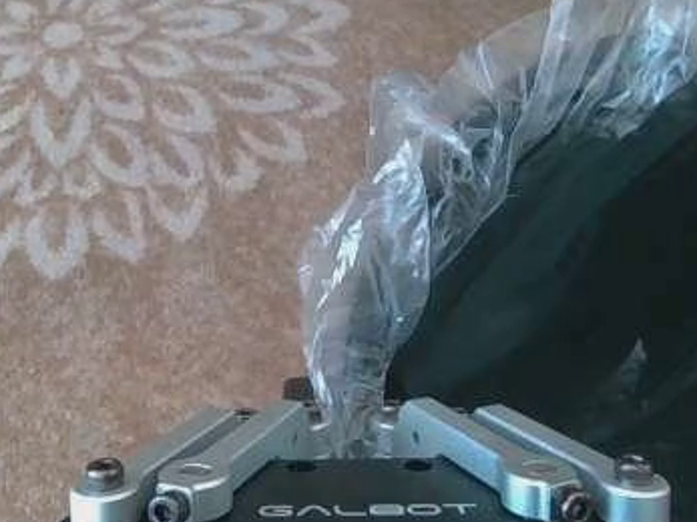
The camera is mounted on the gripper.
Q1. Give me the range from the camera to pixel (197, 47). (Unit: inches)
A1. Roughly 23.9 inches from the viewpoint.

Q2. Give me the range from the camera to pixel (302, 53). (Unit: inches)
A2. Roughly 24.2 inches from the viewpoint.

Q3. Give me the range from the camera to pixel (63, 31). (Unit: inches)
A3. Roughly 23.7 inches from the viewpoint.

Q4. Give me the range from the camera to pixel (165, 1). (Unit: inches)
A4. Roughly 24.8 inches from the viewpoint.

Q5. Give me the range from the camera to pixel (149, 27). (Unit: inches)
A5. Roughly 24.1 inches from the viewpoint.

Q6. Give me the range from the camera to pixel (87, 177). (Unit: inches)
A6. Roughly 21.0 inches from the viewpoint.

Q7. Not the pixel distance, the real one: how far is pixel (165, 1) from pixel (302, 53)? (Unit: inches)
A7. Approximately 4.9 inches.

